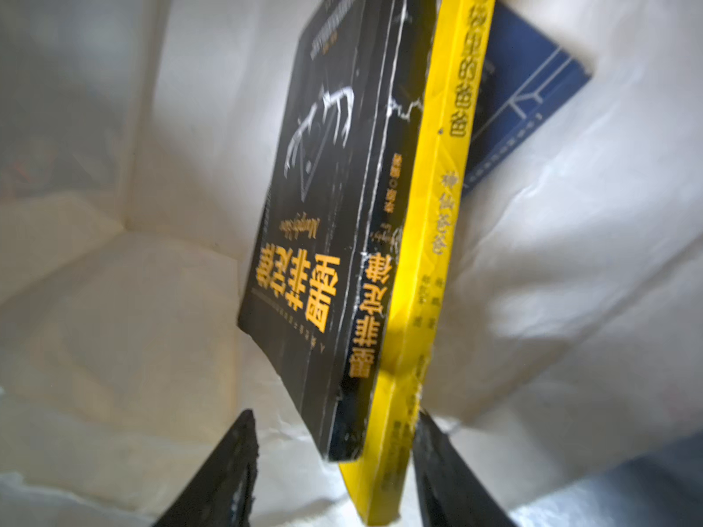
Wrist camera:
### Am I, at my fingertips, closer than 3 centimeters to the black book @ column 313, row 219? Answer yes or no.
No.

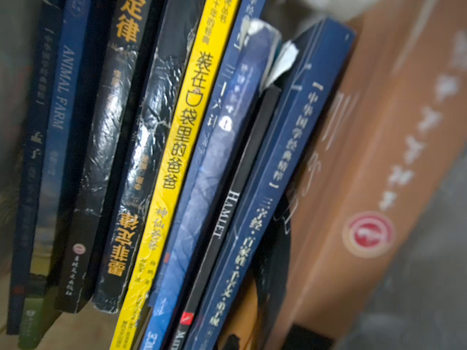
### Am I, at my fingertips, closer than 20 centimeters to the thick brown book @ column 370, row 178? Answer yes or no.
Yes.

